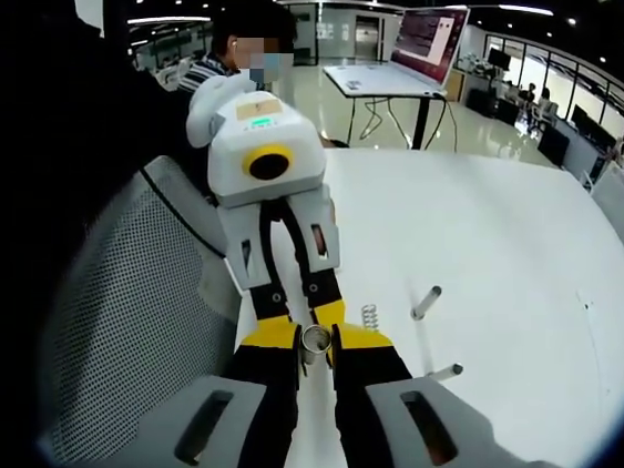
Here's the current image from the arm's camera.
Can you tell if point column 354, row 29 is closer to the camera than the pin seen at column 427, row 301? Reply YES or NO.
NO

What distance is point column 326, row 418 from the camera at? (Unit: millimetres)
About 172 mm.

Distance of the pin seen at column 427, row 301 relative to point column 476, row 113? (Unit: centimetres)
Straight line: 466.1 cm.

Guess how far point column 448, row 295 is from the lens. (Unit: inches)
Maybe 10.1 in.

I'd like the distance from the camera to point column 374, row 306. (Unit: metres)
It's 0.257 m away.

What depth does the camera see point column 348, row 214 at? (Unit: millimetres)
Roughly 366 mm from the viewpoint.

